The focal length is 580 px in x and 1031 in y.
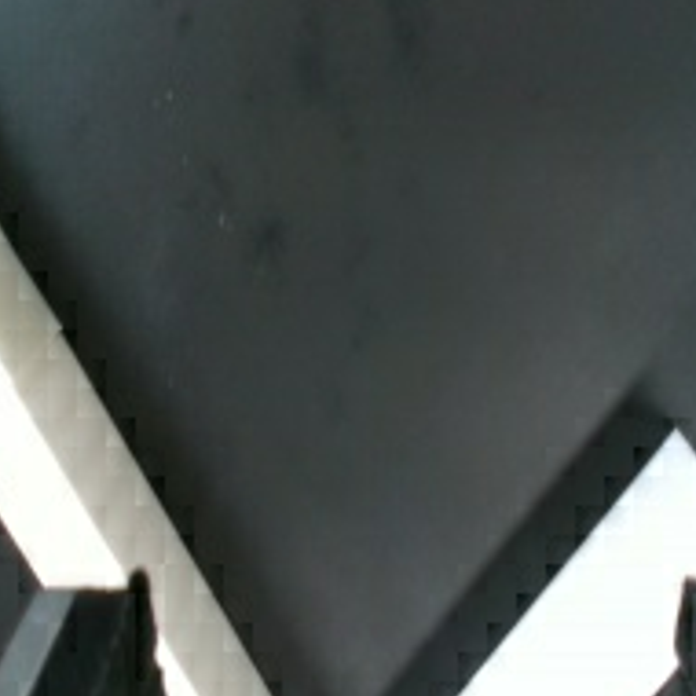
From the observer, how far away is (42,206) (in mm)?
191

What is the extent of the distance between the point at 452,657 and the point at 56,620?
6.72 inches

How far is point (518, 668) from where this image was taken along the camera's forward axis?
205mm

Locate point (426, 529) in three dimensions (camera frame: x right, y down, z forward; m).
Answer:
(0.029, 0.038, 0.212)

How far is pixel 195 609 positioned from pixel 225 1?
0.111m

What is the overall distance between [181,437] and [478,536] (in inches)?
4.27

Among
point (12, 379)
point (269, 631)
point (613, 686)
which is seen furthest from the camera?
point (269, 631)

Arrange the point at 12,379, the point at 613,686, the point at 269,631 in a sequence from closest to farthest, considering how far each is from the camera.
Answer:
the point at 12,379 → the point at 613,686 → the point at 269,631

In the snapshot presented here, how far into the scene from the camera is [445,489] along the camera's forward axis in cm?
21.0

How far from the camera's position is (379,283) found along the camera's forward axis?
0.196 metres

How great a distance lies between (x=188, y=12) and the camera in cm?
18.1

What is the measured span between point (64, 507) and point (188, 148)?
0.071m

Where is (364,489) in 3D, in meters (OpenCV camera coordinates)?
(0.006, 0.029, 0.209)

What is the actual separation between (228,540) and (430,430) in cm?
7.6

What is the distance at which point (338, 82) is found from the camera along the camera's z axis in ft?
0.605

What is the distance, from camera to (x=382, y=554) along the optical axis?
0.214 meters

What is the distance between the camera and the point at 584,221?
0.632 feet

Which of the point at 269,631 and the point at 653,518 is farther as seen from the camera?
the point at 269,631

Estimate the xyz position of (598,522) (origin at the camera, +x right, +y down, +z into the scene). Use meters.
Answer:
(0.093, 0.036, 0.212)

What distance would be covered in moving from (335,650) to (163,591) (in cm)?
6.7

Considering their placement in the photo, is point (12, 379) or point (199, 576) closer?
point (12, 379)

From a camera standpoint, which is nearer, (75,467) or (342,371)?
(75,467)

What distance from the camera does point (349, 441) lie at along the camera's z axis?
0.206 meters
